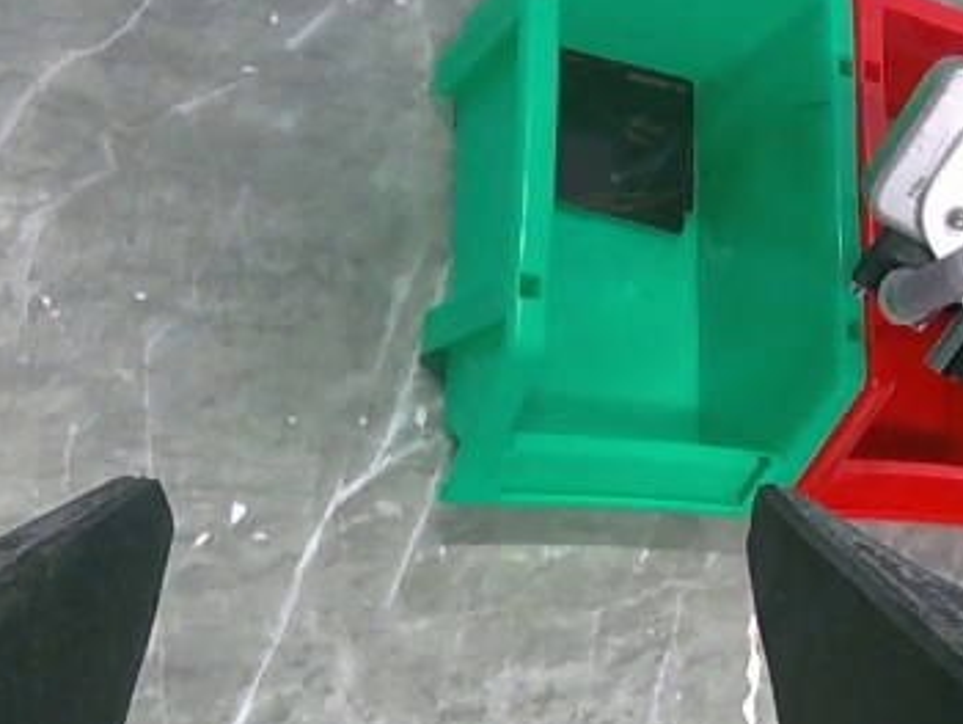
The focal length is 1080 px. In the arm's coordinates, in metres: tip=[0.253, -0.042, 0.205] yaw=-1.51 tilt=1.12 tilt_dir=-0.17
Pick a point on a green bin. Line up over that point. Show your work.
Green bin: at (661, 362)
Where the gripper would land: (237, 555)
Error right in the image ~ 0.150 m
Error up in the image ~ 0.072 m
Image right, in the arm's axes = (cos(yaw), sin(yaw)) = (cos(-1.51), sin(-1.51)) = (0.061, -0.998)
Image up, in the arm's axes = (-sin(yaw), cos(yaw)) = (0.998, 0.061)
Move = error right * image right + error up * image up = 0.150 * (0.061, -0.998) + 0.072 * (0.998, 0.061) = (0.081, -0.145) m
Target = tip + move = (0.253, -0.042) + (0.081, -0.145) = (0.334, -0.187) m
Length of the move = sqrt(0.081**2 + (-0.145)**2) = 0.166 m
Lined up already (within 0.02 m)? 0.166 >= 0.02, so no
